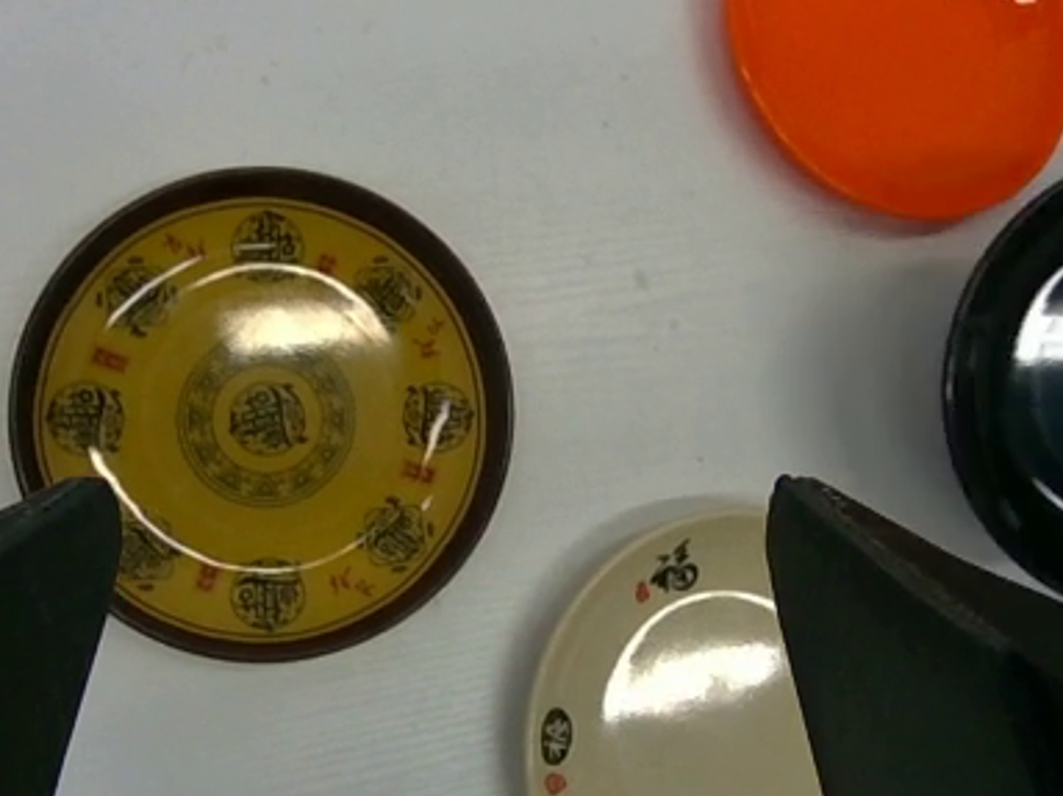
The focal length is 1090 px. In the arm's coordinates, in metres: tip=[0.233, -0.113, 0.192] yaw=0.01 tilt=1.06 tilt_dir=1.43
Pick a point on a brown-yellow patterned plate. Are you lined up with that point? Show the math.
Brown-yellow patterned plate: pixel (262, 411)
Spot straight below the gripper: (307, 531)
Error right in the picture ≈ -0.015 m
Error up in the picture ≈ 0.037 m
Picture right, in the arm's axes = (cos(yaw), sin(yaw)) = (cos(0.01), sin(0.01)) = (1.000, 0.010)
Picture up, in the arm's axes = (-sin(yaw), cos(yaw)) = (-0.010, 1.000)
Move = error right × picture right + error up × picture up = -0.015 × (1.000, 0.010) + 0.037 × (-0.010, 1.000) = (-0.015, 0.037) m
Goal = tip + move = (0.233, -0.113) + (-0.015, 0.037) = (0.218, -0.076) m
Length of the move = √((-0.015)² + 0.037²) = 0.040 m
Lined up (within 0.02 m)? 0.040 ≥ 0.02, so no
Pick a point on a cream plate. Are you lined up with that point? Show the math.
Cream plate: pixel (684, 741)
Spot straight below the gripper: (307, 531)
Error right in the picture ≈ 0.124 m
Error up in the picture ≈ -0.068 m
Picture right, in the arm's axes = (cos(yaw), sin(yaw)) = (cos(0.01), sin(0.01)) = (1.000, 0.010)
Picture up, in the arm's axes = (-sin(yaw), cos(yaw)) = (-0.010, 1.000)
Move = error right × picture right + error up × picture up = 0.124 × (1.000, 0.010) + (-0.068) × (-0.010, 1.000) = (0.125, -0.067) m
Goal = tip + move = (0.233, -0.113) + (0.125, -0.067) = (0.358, -0.180) m
Length of the move = √(0.125² + (-0.067)²) = 0.142 m
Lined up (within 0.02 m)? 0.142 ≥ 0.02, so no
